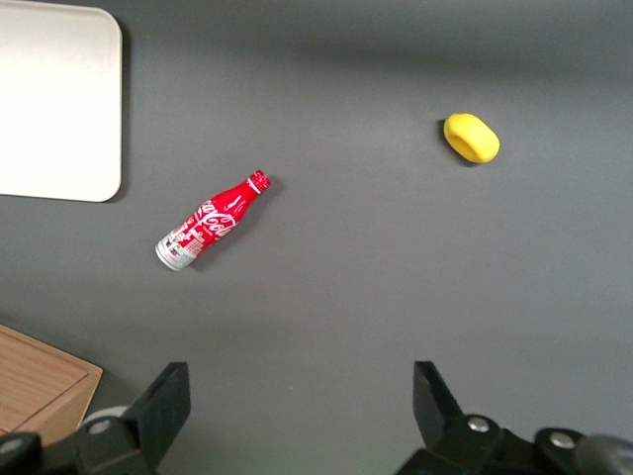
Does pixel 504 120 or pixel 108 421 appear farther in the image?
pixel 504 120

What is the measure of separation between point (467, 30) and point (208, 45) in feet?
1.244

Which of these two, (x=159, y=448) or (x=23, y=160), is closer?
(x=159, y=448)

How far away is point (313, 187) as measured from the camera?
0.576 m

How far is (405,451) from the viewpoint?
24.91 inches

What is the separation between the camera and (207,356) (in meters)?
0.603

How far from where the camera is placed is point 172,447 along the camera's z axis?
2.034 ft

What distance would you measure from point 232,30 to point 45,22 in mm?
264

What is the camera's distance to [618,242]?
60.0 cm

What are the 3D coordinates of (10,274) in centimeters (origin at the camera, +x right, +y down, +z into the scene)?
(-47.7, 5.6, 57.9)

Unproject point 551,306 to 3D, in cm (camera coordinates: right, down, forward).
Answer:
(37.1, 11.0, 60.9)

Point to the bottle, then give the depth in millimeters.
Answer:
(211, 224), 528 millimeters

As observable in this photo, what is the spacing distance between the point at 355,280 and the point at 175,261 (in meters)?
0.268

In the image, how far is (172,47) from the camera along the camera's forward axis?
54.7 centimetres

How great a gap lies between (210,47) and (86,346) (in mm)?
497

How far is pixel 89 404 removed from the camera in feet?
1.985

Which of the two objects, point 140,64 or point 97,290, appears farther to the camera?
point 97,290

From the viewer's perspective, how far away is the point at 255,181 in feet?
1.754
